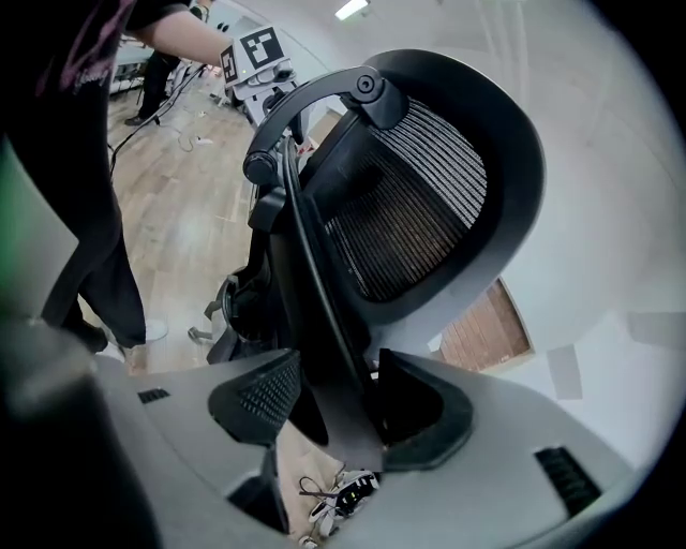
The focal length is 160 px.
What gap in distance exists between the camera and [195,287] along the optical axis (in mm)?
808

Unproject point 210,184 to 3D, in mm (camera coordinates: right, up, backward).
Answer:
(-1323, 883, -1212)

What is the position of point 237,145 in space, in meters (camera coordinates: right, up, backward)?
(-1.640, 1.977, -1.823)

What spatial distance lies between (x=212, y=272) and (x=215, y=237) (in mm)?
327

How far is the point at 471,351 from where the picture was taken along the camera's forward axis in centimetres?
107.3

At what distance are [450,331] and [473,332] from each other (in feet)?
0.625

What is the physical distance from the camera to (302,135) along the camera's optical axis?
0.754 ft

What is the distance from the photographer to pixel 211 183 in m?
1.225

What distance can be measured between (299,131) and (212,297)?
108.5 cm

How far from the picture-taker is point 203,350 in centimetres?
70.5

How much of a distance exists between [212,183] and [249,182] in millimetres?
505

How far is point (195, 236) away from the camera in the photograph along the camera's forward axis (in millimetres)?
936

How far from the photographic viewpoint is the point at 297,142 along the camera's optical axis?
0.782ft

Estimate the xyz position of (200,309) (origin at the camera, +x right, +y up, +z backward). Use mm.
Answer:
(-869, -213, -782)

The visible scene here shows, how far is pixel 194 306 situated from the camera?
2.501 feet

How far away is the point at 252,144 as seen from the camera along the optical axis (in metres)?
0.193
